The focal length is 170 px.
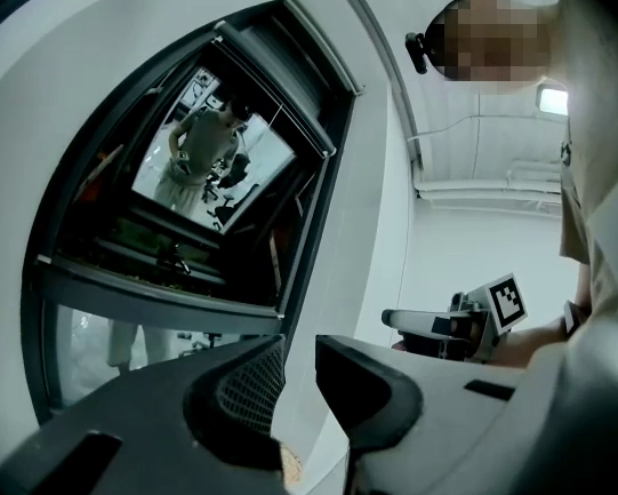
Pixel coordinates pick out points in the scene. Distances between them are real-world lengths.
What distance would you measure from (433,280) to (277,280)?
5.651 feet

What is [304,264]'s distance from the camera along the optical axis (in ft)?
2.249

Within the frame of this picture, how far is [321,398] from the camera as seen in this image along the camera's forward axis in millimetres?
475

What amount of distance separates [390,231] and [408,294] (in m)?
1.098

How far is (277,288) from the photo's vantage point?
26.55 inches

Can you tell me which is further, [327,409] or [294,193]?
[294,193]

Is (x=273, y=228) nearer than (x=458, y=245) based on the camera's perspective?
Yes

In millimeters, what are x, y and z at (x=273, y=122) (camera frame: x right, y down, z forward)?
(-147, -534, 640)

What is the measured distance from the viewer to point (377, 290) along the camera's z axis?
65.2 centimetres

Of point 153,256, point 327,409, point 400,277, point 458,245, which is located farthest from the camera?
point 458,245

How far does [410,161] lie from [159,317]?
231.5 centimetres

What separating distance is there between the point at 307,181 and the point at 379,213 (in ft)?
1.284

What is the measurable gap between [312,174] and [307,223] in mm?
270

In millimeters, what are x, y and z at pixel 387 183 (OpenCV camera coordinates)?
(347, -283, 704)

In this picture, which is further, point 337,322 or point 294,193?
point 294,193

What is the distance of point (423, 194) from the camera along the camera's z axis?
5.679 feet

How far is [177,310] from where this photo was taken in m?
0.343

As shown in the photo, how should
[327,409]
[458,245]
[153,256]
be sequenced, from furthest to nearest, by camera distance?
[458,245] > [153,256] > [327,409]

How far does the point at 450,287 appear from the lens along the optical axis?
4.853 feet

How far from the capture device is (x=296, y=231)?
28.33 inches

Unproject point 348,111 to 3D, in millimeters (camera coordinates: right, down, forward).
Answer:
(254, -851, 914)

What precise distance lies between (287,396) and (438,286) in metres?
1.763

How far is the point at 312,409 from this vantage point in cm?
47.1
